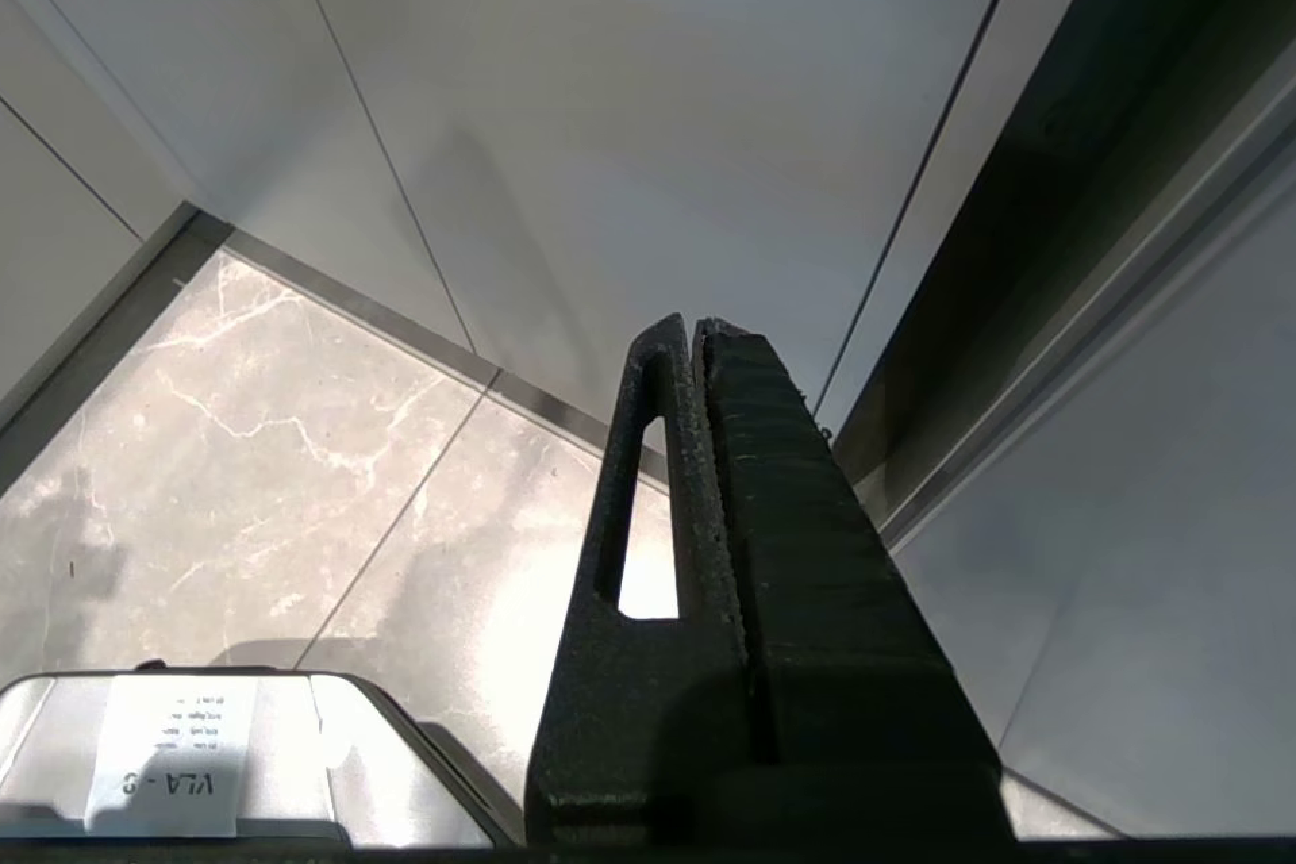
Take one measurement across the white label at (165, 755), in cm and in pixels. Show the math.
Actual size ≈ 10.1 cm
Opposite edges: (99, 746), (244, 766)
Size in the image = √((244 − 99)² + (766 − 746)²) = 146 px
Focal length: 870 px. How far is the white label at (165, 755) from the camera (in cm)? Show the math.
Depth = focal length × actual size / size in the image = 870 × 10.1 / 146 = 60.2 cm
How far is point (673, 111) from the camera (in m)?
0.385
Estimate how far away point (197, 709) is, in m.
0.592
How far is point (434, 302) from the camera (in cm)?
76.9
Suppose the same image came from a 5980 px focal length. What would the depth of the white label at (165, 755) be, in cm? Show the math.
Depth = focal length × actual size / size in the image = 5980 × 10.1 / 146 = 413.7 cm
